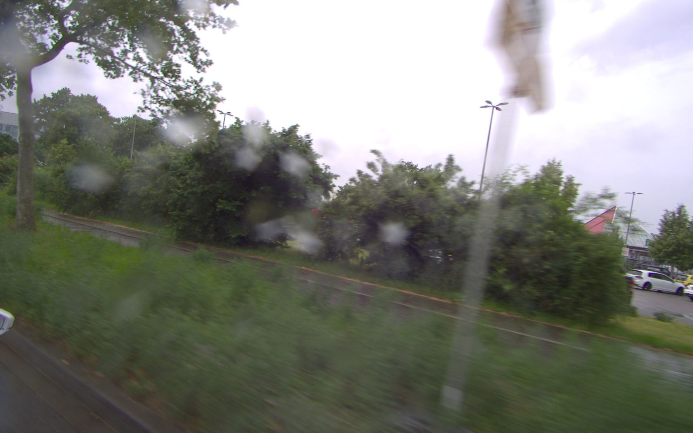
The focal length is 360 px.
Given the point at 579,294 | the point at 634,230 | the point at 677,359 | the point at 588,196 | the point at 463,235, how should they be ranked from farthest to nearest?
the point at 463,235 → the point at 588,196 → the point at 579,294 → the point at 634,230 → the point at 677,359

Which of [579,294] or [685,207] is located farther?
[685,207]

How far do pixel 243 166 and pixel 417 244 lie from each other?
22.3 feet

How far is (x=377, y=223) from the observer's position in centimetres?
1109

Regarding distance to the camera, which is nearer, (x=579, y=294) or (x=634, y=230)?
(x=634, y=230)

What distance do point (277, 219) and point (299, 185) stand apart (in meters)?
1.68

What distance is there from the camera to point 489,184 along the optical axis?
10.6 metres

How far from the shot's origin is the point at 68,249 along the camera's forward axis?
7189 mm

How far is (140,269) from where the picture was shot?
6.22 m

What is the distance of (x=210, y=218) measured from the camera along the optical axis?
14157mm

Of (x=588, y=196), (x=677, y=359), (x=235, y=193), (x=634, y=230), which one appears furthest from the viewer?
(x=235, y=193)

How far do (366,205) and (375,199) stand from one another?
0.33m

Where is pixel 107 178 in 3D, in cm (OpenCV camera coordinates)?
(-1288, -245, 1905)

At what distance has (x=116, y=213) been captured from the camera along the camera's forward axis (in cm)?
2064

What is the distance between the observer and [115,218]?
63.6ft

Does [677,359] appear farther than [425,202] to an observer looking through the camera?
No

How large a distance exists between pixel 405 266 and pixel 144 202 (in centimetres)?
1342

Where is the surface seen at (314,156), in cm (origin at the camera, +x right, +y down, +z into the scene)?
(-132, -267, 1420)

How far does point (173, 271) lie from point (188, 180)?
11066mm

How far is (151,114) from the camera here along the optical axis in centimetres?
1249

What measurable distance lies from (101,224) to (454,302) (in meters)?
16.4

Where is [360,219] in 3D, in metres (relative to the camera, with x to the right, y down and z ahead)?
(0.40, -0.21, 11.67)

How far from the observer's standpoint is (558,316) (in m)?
8.44
